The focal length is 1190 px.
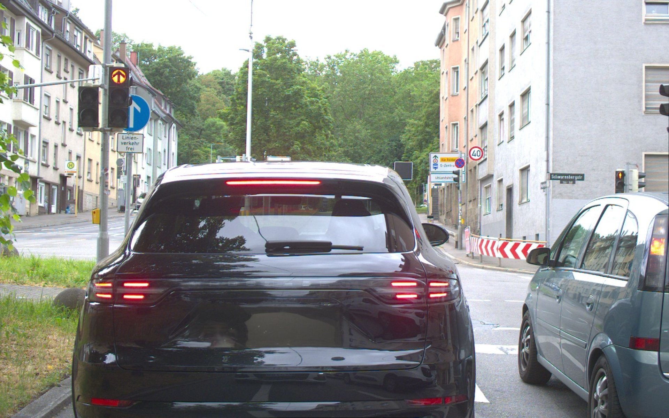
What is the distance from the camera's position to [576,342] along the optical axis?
8087mm

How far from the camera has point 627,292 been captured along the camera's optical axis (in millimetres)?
7092

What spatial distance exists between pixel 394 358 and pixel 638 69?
33003 mm

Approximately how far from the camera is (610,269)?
24.9ft

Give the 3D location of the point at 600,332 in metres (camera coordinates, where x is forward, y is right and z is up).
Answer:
(7.64, 1.72, -0.81)

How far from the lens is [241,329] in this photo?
203 inches

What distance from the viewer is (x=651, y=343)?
6.58m

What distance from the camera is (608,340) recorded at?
23.8 feet

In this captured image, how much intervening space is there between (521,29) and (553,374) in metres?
36.3

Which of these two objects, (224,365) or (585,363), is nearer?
(224,365)

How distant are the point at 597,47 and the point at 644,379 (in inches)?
1230

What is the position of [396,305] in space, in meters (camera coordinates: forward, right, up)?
(5.22, 0.28, -0.44)

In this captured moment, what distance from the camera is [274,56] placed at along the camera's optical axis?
207ft

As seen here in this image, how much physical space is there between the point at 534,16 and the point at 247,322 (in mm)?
37749

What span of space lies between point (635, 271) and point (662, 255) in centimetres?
42

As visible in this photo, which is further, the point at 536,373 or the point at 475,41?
the point at 475,41

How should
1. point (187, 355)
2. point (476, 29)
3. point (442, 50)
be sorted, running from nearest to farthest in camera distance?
point (187, 355), point (476, 29), point (442, 50)

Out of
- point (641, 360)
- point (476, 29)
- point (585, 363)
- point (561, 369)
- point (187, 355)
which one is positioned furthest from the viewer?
point (476, 29)

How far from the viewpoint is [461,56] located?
64.9 metres

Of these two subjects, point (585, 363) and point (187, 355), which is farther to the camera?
point (585, 363)

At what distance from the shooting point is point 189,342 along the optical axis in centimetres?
514

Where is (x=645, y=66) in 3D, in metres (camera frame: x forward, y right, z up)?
(36.49, 9.58, 4.21)

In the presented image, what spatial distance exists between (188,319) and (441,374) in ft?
3.73
